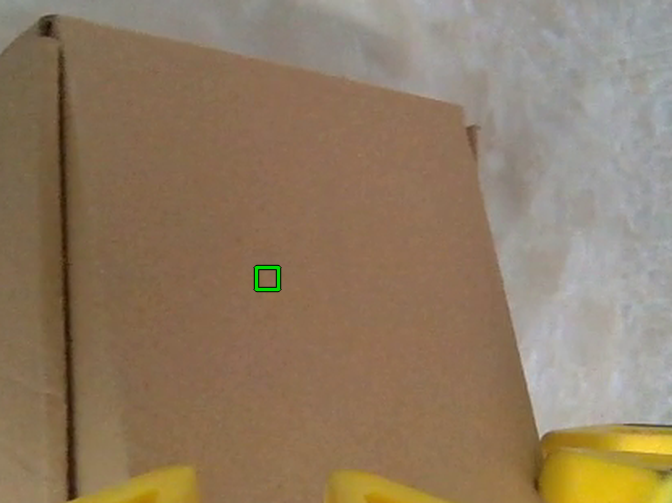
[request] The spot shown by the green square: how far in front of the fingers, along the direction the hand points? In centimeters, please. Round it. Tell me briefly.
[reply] 6 cm forward.
